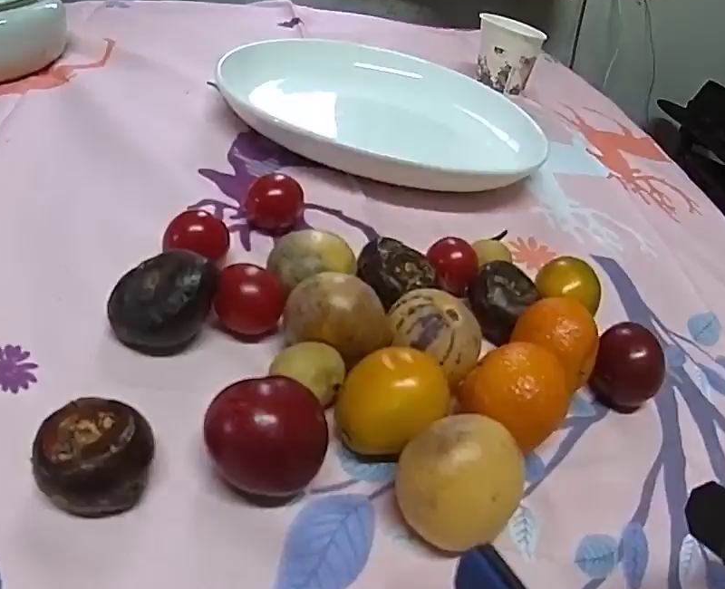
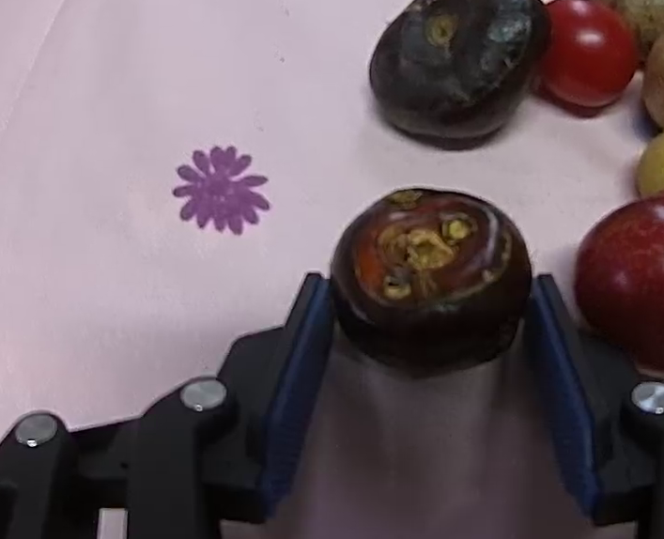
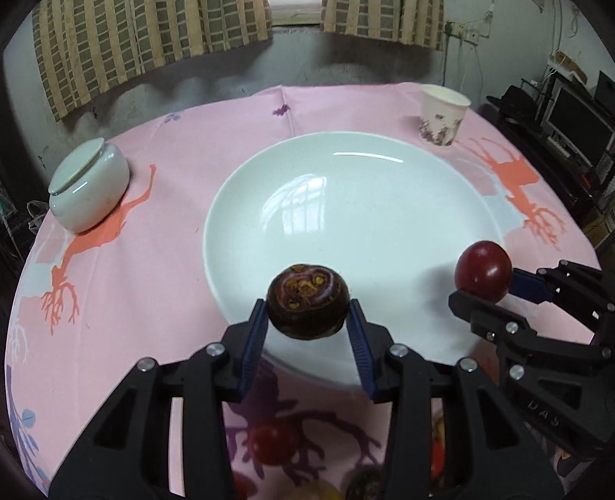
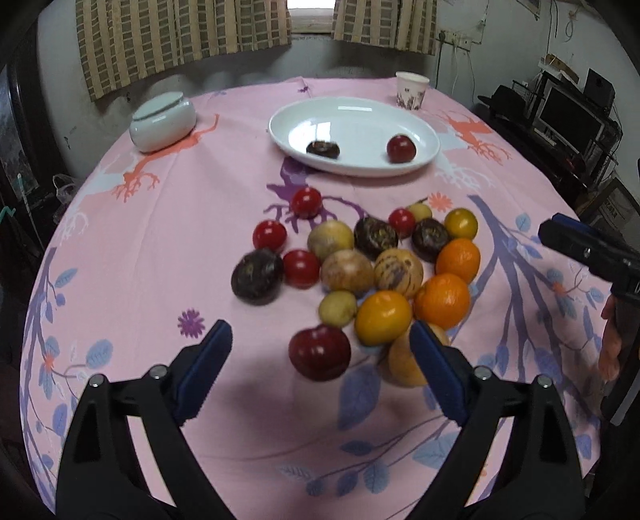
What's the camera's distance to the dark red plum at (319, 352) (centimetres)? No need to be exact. 14
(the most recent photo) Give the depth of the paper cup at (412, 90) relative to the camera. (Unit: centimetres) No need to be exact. 39
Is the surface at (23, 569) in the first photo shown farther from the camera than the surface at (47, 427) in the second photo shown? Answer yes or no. Yes.
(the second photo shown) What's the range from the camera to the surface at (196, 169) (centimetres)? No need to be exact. 15
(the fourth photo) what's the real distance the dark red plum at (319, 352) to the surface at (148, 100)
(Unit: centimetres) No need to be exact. 123
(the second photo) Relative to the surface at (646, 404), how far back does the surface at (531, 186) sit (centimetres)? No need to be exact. 6
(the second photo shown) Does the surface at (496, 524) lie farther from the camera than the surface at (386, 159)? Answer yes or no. No.
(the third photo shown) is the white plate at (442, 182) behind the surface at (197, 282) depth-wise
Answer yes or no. Yes.
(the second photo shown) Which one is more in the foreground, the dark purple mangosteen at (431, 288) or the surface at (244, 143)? dark purple mangosteen at (431, 288)
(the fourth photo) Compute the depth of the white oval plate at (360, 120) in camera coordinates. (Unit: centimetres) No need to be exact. 38
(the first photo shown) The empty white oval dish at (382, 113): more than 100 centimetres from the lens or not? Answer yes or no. No.
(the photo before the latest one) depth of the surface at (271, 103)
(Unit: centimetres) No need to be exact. 35
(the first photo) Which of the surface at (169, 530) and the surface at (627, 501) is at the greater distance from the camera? surface at (627, 501)
